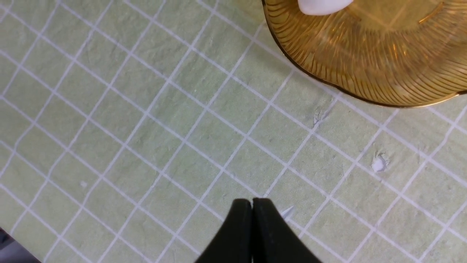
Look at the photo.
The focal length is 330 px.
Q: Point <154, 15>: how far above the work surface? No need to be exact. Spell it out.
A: zero millimetres
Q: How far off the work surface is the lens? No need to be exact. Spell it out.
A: three hundred eighteen millimetres
